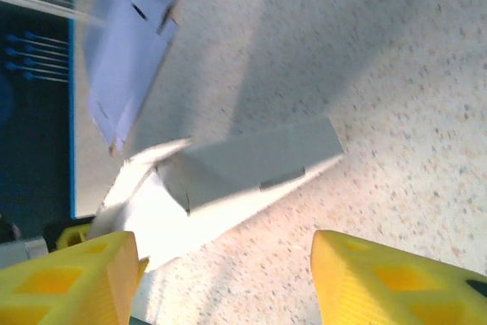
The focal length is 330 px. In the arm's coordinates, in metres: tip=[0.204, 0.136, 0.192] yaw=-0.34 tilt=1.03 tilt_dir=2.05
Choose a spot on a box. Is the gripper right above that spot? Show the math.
Box: at (243, 165)
Spot straight below the gripper: (443, 209)
Gap right in the picture: about -0.050 m
Gap up in the picture: about 0.027 m
Picture right, in the arm's axes = (cos(yaw), sin(yaw)) = (cos(-0.34), sin(-0.34)) = (0.943, -0.333)
Picture up, in the arm's axes = (-sin(yaw), cos(yaw)) = (0.333, 0.943)
Move = gap right * picture right + gap up * picture up = -0.050 * (0.943, -0.333) + 0.027 * (0.333, 0.943) = (-0.038, 0.042) m
Target = tip + move = (0.204, 0.136) + (-0.038, 0.042) = (0.166, 0.178) m
Distance to move = sqrt((-0.038)^2 + 0.042^2) = 0.057 m
Lined up (within 0.02 m)? 0.057 >= 0.02, so no
